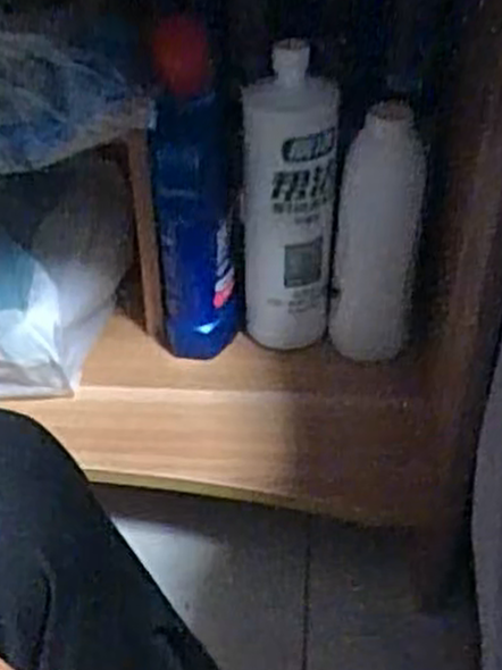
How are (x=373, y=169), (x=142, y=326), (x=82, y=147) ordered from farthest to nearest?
1. (x=142, y=326)
2. (x=373, y=169)
3. (x=82, y=147)

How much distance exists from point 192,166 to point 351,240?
160 millimetres

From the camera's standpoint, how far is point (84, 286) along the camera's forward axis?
2.624 feet

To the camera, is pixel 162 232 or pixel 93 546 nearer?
pixel 93 546

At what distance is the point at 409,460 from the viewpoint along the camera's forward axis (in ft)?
2.351

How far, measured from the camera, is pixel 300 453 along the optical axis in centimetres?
74.4

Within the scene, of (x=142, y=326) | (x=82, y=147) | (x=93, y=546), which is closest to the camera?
(x=93, y=546)

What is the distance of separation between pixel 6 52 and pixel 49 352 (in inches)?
9.34

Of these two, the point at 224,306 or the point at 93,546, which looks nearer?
the point at 93,546

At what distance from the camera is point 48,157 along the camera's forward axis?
69.3 centimetres

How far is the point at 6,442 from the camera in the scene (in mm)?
341

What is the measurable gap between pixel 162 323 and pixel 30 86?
26.9 cm

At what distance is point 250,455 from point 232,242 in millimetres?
184

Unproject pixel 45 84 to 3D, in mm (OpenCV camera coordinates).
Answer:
(-150, -180, 657)

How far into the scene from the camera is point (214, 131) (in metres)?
0.718

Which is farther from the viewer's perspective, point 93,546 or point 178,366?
point 178,366

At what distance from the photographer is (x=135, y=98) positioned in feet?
2.285

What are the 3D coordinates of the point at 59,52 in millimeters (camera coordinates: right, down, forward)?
(-138, -199, 648)

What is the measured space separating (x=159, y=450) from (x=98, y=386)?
0.336ft

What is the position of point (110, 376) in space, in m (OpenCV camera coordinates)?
(-0.132, 0.039, 0.825)

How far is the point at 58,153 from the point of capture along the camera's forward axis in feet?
2.263

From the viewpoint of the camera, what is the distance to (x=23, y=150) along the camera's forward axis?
2.255ft

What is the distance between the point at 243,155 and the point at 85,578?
1.448 ft
